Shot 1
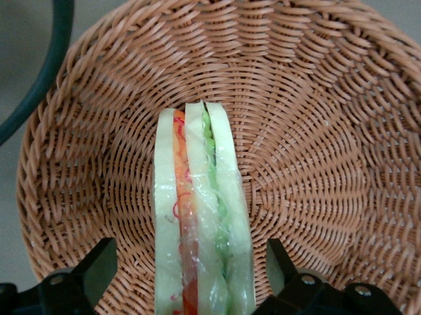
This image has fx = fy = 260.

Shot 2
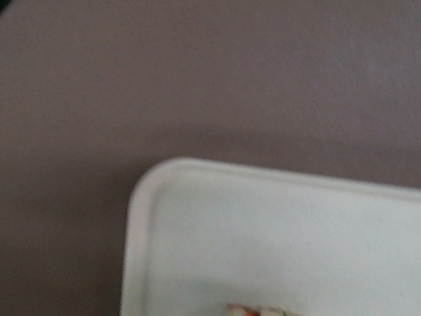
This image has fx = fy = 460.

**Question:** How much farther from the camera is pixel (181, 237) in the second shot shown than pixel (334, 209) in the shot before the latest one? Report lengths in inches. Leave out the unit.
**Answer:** 2.5

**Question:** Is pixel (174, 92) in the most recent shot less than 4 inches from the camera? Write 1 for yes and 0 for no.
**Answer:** 0

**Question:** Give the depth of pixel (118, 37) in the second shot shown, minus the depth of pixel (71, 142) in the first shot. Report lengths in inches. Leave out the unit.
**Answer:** 3.4

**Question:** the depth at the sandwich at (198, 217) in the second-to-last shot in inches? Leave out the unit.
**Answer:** 5.1

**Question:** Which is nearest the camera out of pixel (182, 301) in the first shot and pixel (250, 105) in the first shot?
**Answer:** pixel (182, 301) in the first shot

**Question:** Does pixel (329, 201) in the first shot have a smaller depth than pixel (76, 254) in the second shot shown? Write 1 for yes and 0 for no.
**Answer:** 1

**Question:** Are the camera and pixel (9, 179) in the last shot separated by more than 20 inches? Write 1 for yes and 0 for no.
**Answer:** 0

